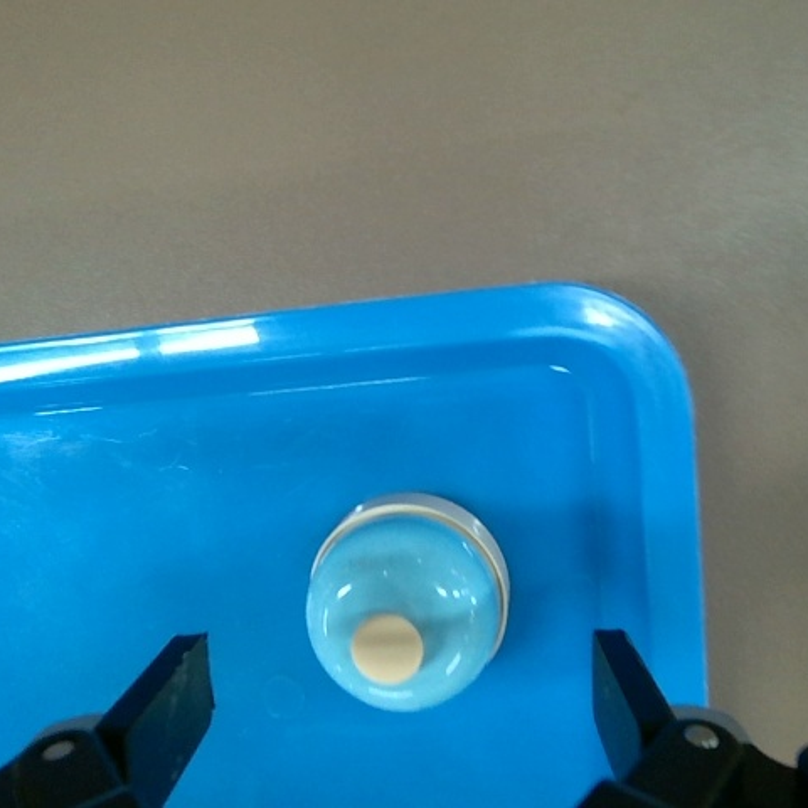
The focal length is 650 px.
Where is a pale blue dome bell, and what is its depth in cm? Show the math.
Location: (411, 581)
Edges: (392, 710), (423, 495)
Span in pixels = sqrt((423 - 392)^2 + (710 - 495)^2) = 217 px
True span ≈ 6.3 cm
Depth = focal length * true span / span in pixels = 650 * 6.3 / 217 = 18.9 cm
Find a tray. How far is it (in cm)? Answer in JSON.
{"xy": [115, 492], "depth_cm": 22.6}
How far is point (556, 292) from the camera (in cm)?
16.9
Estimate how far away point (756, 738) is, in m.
0.212
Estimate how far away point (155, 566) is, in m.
0.228
